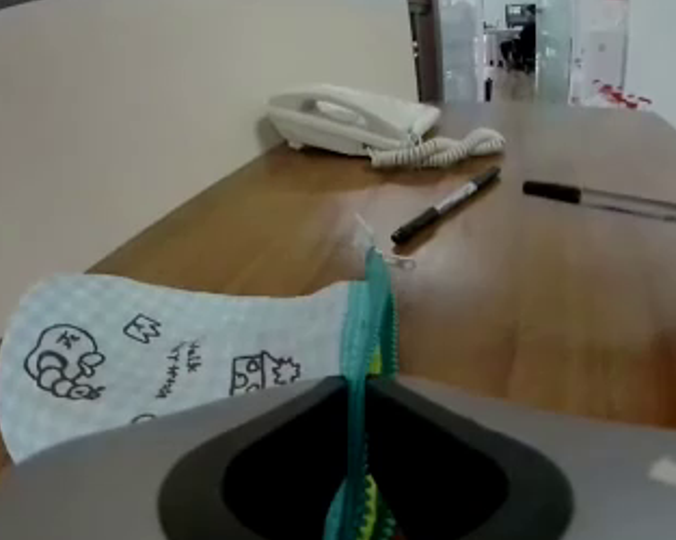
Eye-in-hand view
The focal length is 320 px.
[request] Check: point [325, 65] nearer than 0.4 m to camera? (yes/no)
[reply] No.
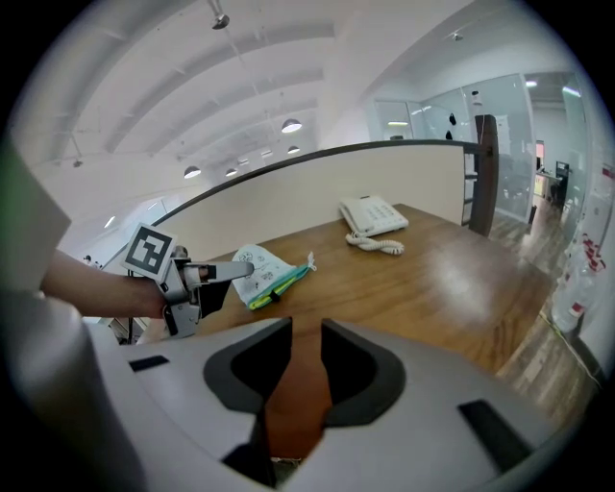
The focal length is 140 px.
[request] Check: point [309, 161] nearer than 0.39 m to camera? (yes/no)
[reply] No.
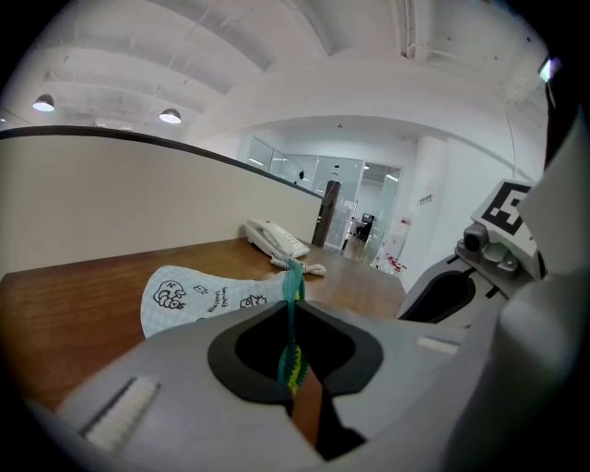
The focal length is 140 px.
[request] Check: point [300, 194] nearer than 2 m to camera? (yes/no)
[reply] Yes.
